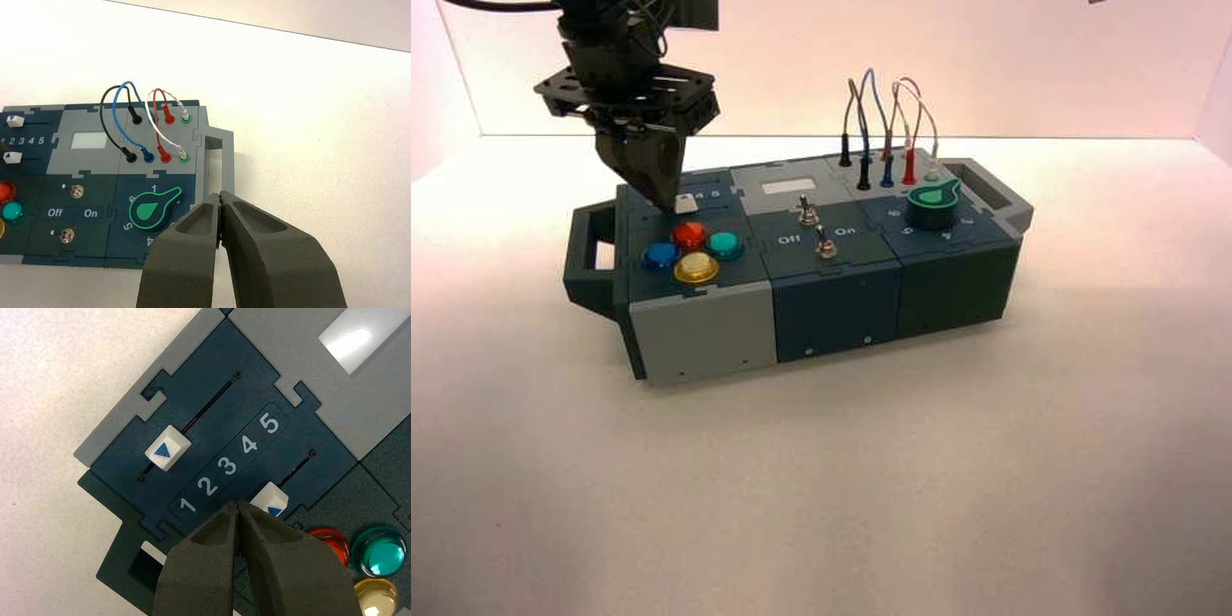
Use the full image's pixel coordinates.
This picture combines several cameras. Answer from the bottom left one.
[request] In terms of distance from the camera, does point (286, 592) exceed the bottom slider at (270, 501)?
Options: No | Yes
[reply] No
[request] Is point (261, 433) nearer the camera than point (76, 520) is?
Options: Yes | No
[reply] Yes
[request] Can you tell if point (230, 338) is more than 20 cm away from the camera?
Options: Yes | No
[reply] No
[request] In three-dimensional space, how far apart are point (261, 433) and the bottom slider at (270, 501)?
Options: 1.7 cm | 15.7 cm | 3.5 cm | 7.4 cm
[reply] 3.5 cm
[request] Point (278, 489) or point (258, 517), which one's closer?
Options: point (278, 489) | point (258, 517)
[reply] point (258, 517)
